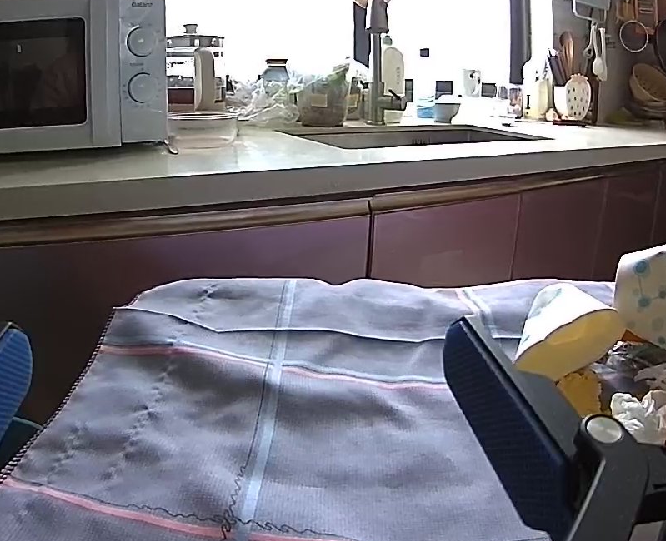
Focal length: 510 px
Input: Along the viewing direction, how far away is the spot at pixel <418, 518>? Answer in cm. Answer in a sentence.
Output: The camera is 24.1 cm from the spot at pixel <418, 518>.
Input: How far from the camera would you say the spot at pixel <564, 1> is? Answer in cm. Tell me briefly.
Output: Roughly 158.0 cm.
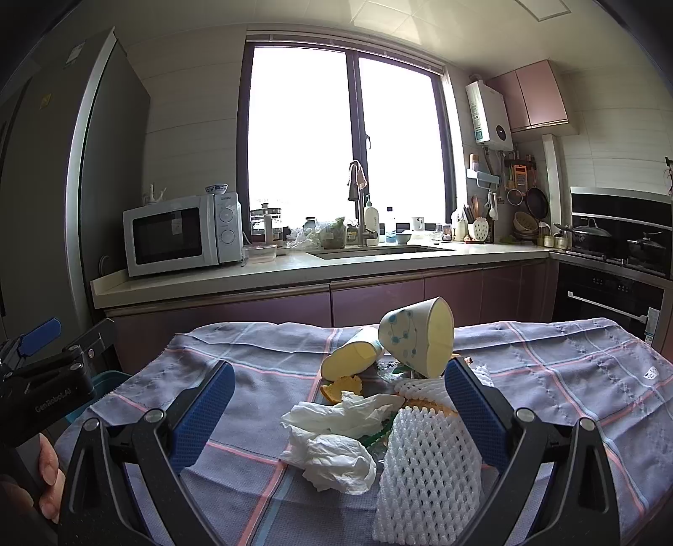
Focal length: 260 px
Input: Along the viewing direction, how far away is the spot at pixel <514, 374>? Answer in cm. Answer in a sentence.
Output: The camera is 28.5 cm from the spot at pixel <514, 374>.
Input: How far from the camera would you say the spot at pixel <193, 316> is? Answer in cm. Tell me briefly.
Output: Roughly 64.1 cm.
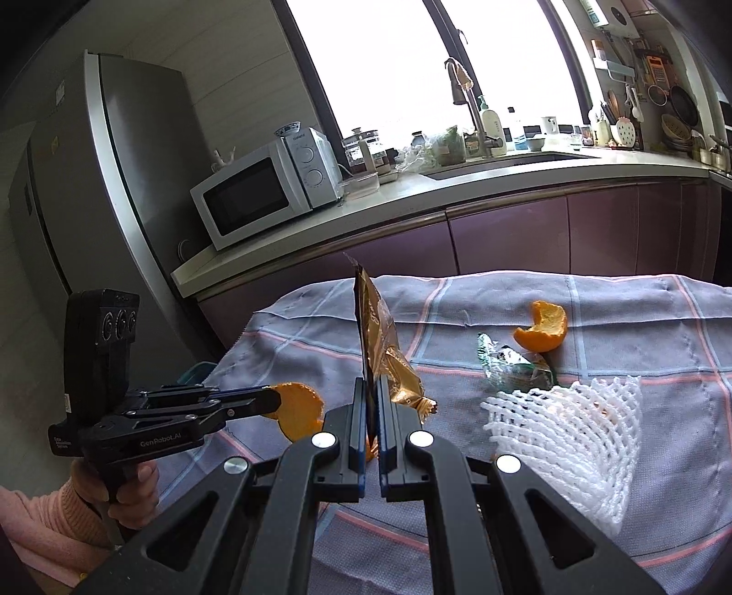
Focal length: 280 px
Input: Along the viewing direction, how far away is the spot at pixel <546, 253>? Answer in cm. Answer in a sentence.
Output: The camera is 62.0 cm from the spot at pixel <546, 253>.
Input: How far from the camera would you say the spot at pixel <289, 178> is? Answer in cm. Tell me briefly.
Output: Roughly 70.5 cm.
